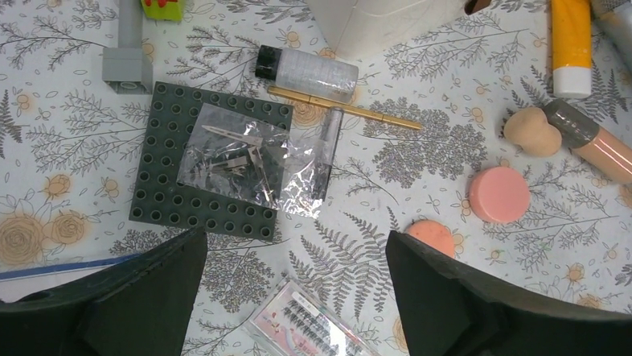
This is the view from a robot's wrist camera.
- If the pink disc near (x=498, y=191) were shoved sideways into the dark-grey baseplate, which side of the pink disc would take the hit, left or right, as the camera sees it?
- Left
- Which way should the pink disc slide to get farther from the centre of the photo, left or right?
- Right
